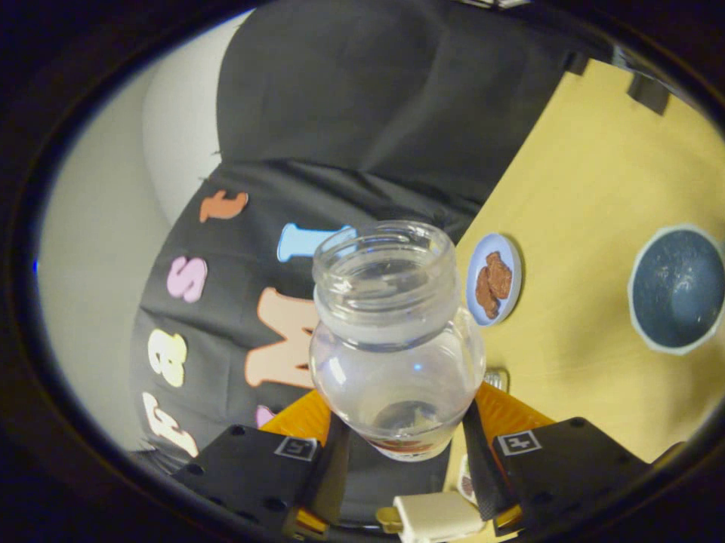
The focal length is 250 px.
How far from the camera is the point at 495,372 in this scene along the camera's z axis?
0.337 meters

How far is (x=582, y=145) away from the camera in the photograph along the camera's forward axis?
204 mm

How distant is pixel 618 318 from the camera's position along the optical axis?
0.464ft

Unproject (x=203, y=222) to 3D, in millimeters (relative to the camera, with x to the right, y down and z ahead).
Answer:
(-783, -270, 996)

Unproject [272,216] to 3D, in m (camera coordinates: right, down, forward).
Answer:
(-0.397, -0.268, 0.999)

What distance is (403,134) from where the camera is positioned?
2.831 feet

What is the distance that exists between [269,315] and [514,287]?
70.1 cm

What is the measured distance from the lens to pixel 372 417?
3.06 inches

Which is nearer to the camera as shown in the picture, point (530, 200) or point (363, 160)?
point (530, 200)

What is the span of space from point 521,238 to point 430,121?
718 millimetres

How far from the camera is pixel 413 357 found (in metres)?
0.075

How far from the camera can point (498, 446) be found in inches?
2.12

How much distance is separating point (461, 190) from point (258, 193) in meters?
0.970

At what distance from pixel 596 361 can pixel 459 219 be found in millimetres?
935

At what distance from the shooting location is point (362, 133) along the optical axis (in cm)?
91.2

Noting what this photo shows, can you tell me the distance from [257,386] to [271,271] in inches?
17.58

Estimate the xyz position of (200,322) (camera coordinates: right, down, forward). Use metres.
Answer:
(-0.598, 0.195, 0.738)

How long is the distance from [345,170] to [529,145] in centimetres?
87.4

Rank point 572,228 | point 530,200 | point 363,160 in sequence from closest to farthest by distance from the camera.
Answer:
point 572,228 < point 530,200 < point 363,160

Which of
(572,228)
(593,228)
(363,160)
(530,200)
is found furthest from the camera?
(363,160)

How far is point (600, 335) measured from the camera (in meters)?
0.163

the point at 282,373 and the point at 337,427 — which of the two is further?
the point at 282,373

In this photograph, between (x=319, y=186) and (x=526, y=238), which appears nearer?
(x=526, y=238)
